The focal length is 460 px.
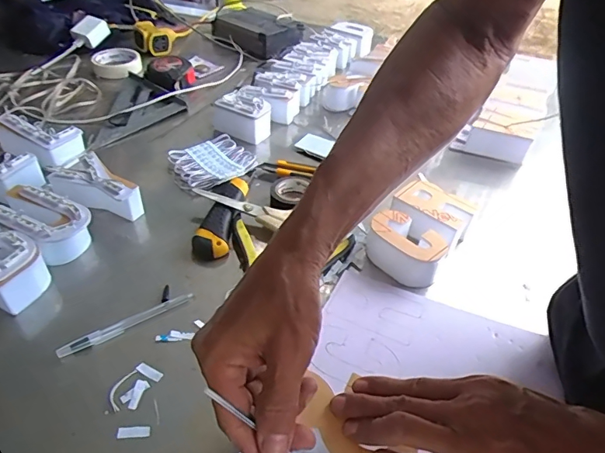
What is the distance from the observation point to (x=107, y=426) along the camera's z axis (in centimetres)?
35.9

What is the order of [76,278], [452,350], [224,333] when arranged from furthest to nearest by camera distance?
[76,278]
[452,350]
[224,333]

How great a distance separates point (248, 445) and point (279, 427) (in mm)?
22

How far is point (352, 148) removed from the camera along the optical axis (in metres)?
0.324

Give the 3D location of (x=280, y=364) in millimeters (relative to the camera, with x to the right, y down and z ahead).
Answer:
(-13, 78, 259)

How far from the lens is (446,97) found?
1.143ft

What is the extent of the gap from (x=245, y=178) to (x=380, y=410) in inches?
14.71

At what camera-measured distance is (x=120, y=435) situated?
355 millimetres

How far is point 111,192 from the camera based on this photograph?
516 millimetres

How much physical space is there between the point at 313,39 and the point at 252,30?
131mm

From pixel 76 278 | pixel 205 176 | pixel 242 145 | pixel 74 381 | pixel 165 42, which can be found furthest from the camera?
pixel 165 42

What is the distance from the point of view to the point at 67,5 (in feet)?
3.301

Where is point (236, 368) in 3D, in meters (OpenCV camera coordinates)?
(-0.038, 0.082, 0.262)

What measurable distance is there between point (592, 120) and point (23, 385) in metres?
0.468

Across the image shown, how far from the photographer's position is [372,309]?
46.2 centimetres

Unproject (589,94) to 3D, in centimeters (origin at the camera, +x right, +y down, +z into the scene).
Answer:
(16.1, -7.5, 27.0)

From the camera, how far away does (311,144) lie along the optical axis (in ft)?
2.253

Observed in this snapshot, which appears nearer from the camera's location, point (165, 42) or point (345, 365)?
point (345, 365)

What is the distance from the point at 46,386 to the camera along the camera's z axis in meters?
0.382

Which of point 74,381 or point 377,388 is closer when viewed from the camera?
point 377,388

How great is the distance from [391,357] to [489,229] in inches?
14.09

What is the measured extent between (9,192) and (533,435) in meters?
0.550

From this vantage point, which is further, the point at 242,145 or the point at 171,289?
the point at 242,145
